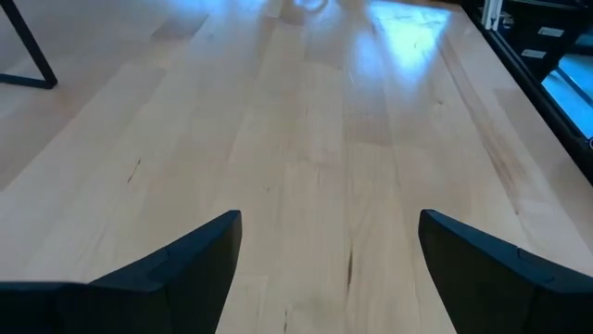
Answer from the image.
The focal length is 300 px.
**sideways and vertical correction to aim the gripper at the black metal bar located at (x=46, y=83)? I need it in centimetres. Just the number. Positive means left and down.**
(24.0, -3.7)

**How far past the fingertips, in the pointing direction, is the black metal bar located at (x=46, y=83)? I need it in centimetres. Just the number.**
18.3

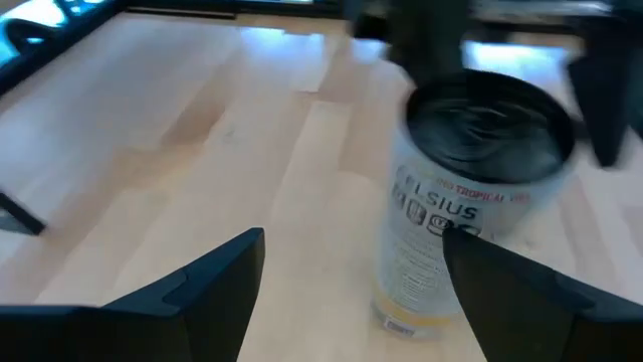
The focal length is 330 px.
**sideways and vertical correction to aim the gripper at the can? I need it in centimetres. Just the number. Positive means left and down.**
(-3.0, -1.3)

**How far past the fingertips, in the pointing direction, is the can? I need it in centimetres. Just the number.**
0.7

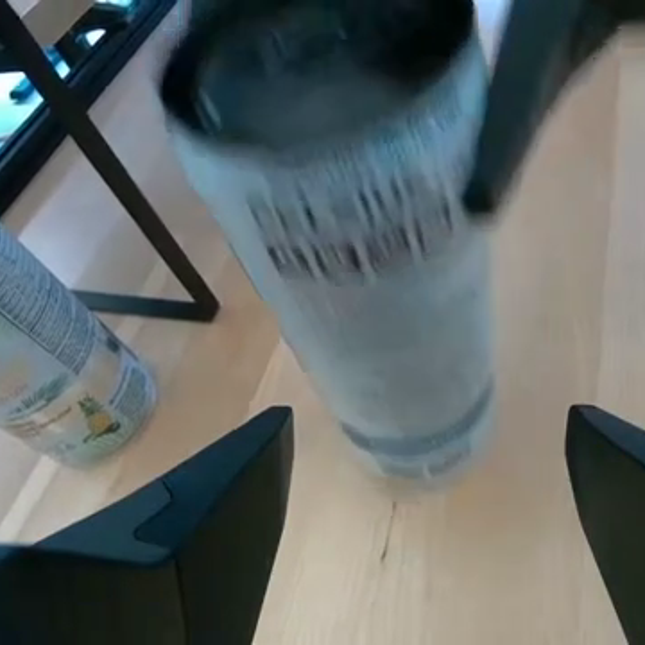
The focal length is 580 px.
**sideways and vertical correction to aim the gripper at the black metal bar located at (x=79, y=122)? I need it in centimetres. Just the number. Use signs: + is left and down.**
(11.0, -5.4)

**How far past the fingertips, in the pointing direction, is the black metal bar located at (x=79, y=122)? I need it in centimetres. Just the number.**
11.3

